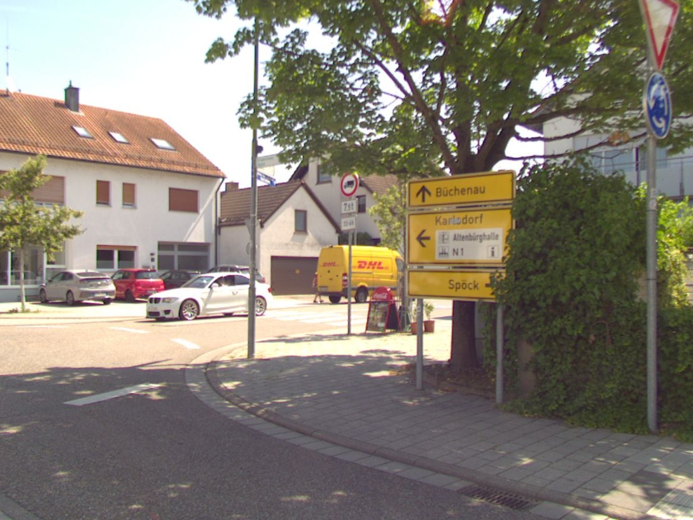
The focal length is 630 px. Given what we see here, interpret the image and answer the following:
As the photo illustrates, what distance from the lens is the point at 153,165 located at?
107ft

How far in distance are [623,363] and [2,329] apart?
1618 cm

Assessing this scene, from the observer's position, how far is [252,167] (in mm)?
10781

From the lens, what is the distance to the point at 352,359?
11050 mm

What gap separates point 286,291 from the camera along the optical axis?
114 ft

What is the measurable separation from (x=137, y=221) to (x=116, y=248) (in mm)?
1831

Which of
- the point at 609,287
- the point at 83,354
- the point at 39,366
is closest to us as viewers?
the point at 609,287

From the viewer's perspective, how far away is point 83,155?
2978 centimetres

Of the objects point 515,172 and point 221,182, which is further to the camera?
point 221,182

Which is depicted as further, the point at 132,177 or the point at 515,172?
the point at 132,177

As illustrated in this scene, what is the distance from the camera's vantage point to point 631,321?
677cm

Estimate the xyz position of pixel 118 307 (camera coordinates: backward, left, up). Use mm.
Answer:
(-27147, 10048, -2058)

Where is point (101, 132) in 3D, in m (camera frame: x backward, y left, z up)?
(-34.14, 13.62, 6.90)

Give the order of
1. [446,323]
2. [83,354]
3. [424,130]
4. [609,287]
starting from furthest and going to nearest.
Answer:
1. [446,323]
2. [83,354]
3. [424,130]
4. [609,287]

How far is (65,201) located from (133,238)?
12.8 ft

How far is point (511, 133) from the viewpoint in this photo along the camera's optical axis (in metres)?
8.96

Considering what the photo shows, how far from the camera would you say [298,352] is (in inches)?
489

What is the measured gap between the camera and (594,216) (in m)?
7.09

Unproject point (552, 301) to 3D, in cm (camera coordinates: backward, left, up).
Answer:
(-674, -209, -41)

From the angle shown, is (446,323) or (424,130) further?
(446,323)

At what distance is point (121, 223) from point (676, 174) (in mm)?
23965

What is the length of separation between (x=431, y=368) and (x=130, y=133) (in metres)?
30.8

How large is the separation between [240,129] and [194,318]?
11.2 m
